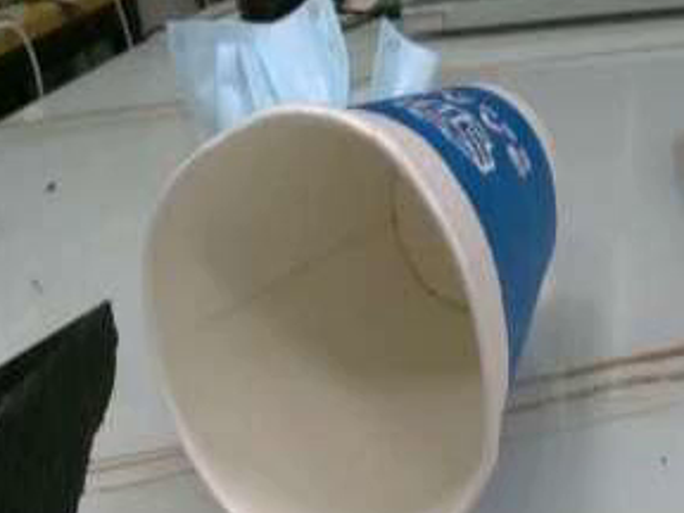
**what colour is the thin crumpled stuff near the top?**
It's light blue.

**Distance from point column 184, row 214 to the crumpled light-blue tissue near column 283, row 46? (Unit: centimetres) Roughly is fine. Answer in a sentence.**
The straight-line distance between the crumpled light-blue tissue near column 283, row 46 and point column 184, row 214 is 22 centimetres.

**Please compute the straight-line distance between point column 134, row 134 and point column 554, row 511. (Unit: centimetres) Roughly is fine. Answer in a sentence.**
The direct distance between point column 134, row 134 and point column 554, row 511 works out to 40 centimetres.

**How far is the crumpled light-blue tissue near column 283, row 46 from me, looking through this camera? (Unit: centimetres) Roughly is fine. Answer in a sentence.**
In this image, the depth of the crumpled light-blue tissue near column 283, row 46 is roughly 39 centimetres.

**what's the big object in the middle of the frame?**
a paper cup

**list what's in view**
A paper cup on its side, some crumpled thin material behind it, a dark object at the left edge, and a pale surface under them.

